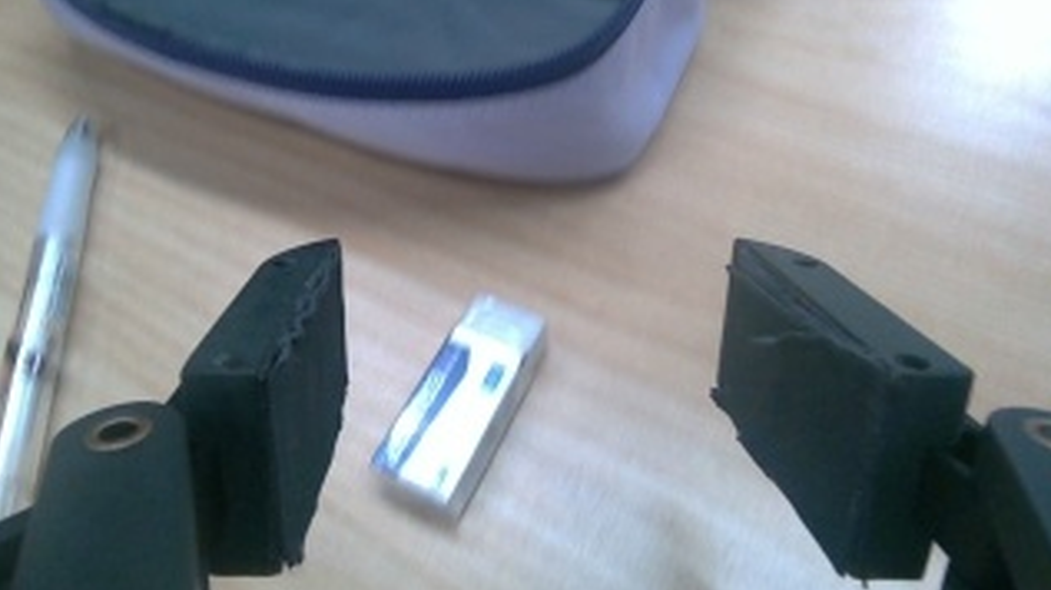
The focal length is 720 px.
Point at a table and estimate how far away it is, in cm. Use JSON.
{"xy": [933, 104], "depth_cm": 19.3}
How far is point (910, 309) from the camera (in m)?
0.155
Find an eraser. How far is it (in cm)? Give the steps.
Position in the image: (462, 402)
Opposite edges: (411, 495), (522, 310)
Size in the image = √((522 - 411)² + (495 - 310)²) = 216 px
True size ≈ 4.4 cm
Depth = focal length · true size / size in the image = 720 · 4.4 / 216 = 14.7 cm
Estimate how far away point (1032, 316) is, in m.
0.151
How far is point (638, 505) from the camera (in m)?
0.136
